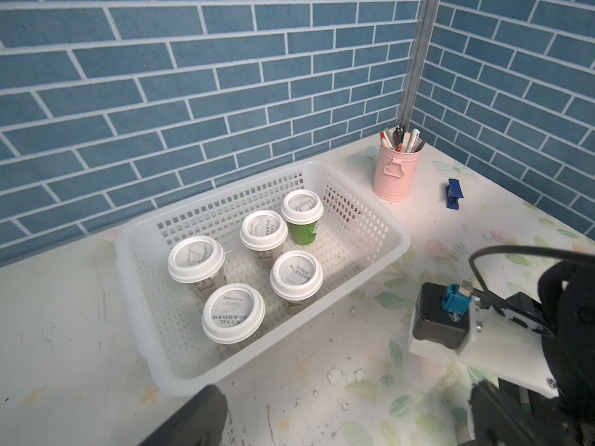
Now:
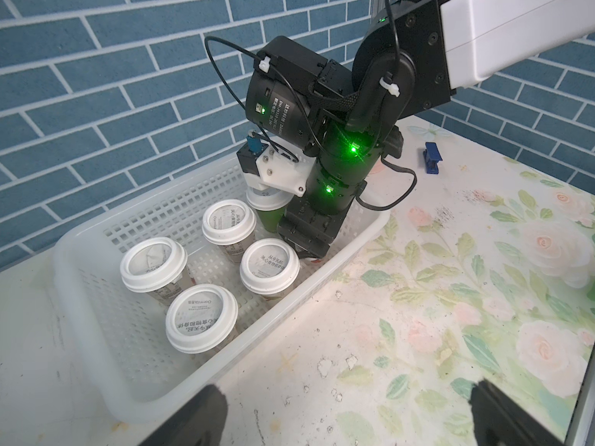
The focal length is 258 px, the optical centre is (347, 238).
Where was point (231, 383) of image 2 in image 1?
[248, 377]
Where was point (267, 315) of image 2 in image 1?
[291, 320]
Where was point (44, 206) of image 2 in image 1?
[104, 193]
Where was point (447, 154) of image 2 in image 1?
[468, 192]
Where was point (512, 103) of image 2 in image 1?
[536, 153]
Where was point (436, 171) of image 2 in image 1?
[456, 206]
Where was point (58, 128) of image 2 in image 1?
[129, 130]
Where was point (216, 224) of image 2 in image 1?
[252, 231]
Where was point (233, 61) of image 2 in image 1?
[282, 86]
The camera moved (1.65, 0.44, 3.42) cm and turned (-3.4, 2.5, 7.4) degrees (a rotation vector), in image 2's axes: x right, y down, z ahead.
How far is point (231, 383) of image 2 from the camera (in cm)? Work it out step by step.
Same point in image 1: (248, 377)
Lens distortion: small, but non-square pixels can throw off triangulation
Depth ≈ 31.3 cm
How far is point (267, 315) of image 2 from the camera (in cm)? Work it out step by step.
Same point in image 1: (291, 320)
Lens distortion: small
Without the rotation = (291, 320) rotated by (3.4, -2.5, -7.4) degrees = (290, 311)
Parallax in x = 290 - 267 = 23 px
Pixels from centre = 290 - 347 = -57 px
Depth = (focal length · move right - pixels from centre · move ahead) / parallax = (258 · 1.65 - (-57) · 3.42) / 23 = (425.7 - (-194.94)) / 23 = 620.64 / 23 = 27.0 cm
